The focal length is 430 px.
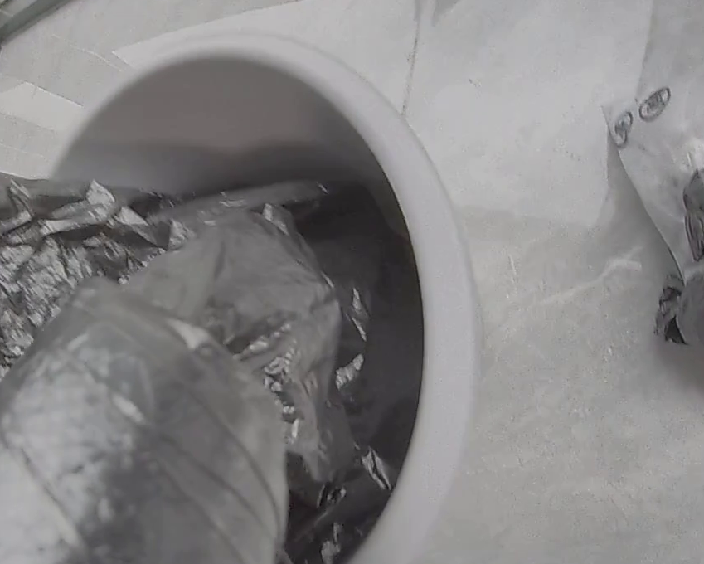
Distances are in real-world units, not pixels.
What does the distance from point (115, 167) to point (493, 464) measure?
1.045 feet

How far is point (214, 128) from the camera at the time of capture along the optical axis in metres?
0.184

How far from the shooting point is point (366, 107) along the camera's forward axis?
109 millimetres

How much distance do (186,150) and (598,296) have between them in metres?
0.281

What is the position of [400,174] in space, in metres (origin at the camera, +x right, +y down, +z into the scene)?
(0.012, -0.025, 0.105)

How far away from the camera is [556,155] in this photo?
1.037 ft

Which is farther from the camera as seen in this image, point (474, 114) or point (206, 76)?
point (474, 114)

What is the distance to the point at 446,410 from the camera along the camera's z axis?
9.6 cm

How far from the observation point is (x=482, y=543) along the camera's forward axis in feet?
0.988

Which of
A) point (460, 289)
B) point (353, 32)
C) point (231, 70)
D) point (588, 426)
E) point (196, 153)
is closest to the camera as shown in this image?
point (460, 289)

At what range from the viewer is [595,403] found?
0.287 meters

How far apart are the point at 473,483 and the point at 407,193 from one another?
28.0cm

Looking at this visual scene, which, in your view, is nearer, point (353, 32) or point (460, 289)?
point (460, 289)

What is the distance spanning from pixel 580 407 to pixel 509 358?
6.1 centimetres

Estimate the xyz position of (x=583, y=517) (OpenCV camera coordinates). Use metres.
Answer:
(0.172, 0.159, 0.277)

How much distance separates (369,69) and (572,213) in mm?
216

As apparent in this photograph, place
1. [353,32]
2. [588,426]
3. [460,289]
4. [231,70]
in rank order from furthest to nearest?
[353,32]
[588,426]
[231,70]
[460,289]

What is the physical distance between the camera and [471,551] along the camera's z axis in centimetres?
30.3

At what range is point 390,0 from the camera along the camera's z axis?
0.384m

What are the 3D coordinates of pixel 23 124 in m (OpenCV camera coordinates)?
(-0.646, -0.338, 0.675)

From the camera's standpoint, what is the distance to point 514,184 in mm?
327

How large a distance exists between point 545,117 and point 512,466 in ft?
0.838

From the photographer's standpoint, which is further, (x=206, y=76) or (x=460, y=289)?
(x=206, y=76)
